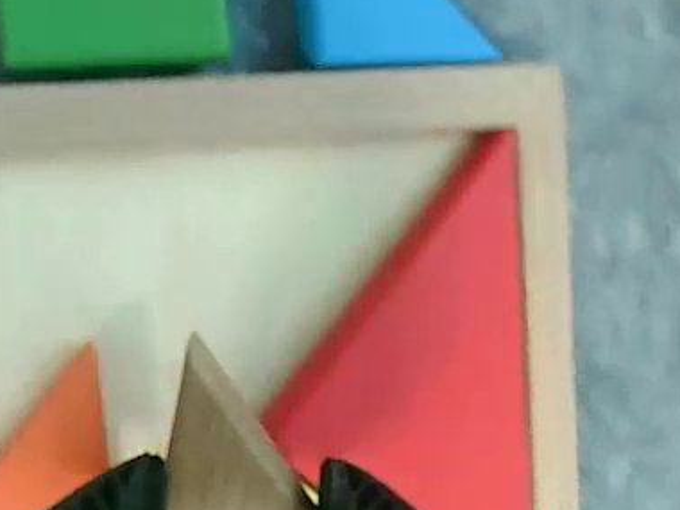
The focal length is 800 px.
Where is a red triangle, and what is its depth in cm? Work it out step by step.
Location: (432, 405)
Edges: (278, 395), (527, 384)
Size in pixels = sqrt((527 - 278)^2 + (395 - 384)^2) = 249 px
Physical size: about 4.5 cm
Distance = focal length * physical size / size in pixels = 800 * 4.5 / 249 = 14.5 cm
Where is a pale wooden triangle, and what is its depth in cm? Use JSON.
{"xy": [213, 482], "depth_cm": 11.1}
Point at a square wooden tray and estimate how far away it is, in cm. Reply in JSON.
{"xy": [183, 97], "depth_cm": 12.5}
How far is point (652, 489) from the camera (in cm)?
16.7
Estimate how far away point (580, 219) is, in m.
0.156
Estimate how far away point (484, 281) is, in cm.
14.2
